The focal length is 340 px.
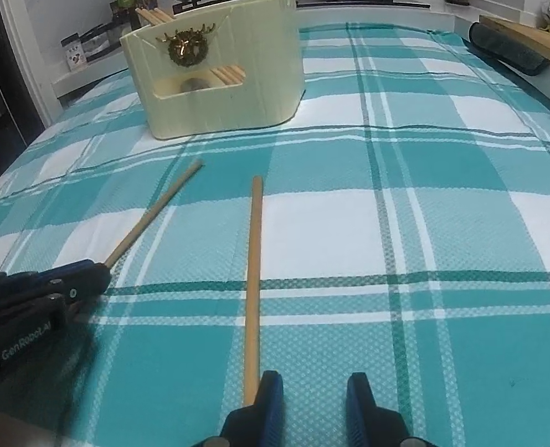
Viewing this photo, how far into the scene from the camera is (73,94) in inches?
31.03

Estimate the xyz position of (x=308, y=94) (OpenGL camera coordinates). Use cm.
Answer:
(3.4, 14.6, -36.3)

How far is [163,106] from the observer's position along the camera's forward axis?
1.046 ft

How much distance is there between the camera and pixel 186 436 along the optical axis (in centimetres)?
12.1

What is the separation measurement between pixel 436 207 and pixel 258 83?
0.611 feet

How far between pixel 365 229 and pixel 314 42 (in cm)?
51.9

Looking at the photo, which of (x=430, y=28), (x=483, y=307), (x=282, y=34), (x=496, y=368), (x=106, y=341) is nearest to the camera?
(x=496, y=368)

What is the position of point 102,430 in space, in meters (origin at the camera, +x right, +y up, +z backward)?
(-0.088, -0.094, -0.127)

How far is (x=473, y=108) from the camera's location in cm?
30.3

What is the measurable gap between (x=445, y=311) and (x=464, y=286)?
2.0cm

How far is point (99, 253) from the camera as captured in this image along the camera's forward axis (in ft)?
0.740

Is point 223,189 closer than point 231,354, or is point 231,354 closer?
point 231,354

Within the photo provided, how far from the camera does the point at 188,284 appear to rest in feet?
0.610

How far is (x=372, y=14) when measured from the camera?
61.6cm

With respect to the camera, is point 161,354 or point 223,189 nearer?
point 161,354

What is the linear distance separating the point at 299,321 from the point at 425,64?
1.449ft

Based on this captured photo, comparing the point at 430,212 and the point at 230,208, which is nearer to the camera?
the point at 430,212

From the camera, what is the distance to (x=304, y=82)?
0.372m

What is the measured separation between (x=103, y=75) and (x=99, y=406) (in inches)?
33.90

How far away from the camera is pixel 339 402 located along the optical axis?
122 mm

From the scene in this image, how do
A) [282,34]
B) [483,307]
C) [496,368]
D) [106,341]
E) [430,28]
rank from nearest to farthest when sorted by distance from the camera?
[496,368] < [483,307] < [106,341] < [282,34] < [430,28]

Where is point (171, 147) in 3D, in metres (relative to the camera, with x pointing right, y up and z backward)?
(-0.102, 0.078, -0.322)

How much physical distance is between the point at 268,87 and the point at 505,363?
277 millimetres
